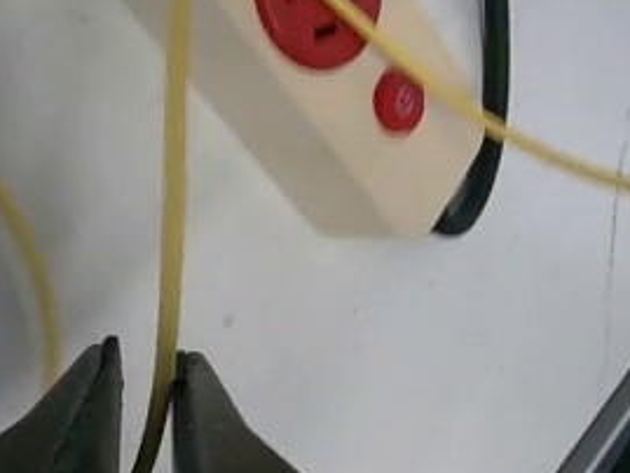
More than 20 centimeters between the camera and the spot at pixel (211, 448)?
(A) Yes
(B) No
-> (B) No
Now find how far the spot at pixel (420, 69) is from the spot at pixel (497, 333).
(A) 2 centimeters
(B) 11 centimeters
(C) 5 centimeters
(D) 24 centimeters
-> (B) 11 centimeters
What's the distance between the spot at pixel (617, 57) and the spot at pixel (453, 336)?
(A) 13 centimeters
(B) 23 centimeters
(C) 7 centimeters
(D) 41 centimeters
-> (A) 13 centimeters
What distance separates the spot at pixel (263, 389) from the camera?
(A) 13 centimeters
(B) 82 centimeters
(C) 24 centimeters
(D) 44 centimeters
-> (C) 24 centimeters
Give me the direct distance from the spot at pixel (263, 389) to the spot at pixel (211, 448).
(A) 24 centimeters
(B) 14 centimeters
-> (B) 14 centimeters
